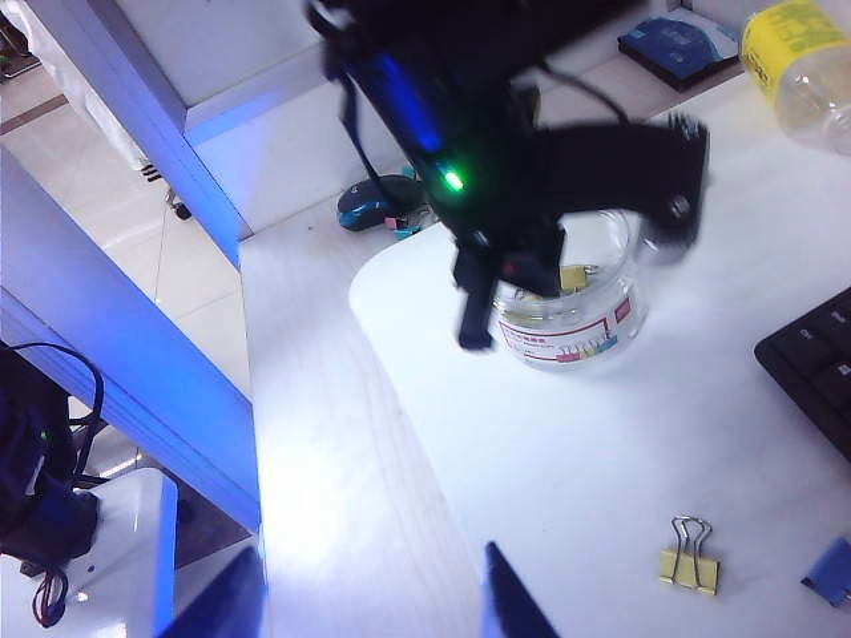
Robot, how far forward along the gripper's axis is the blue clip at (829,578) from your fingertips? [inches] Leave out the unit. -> 4.3
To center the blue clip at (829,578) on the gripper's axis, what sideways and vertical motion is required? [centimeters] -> 18.2 to the right; 15.6 down
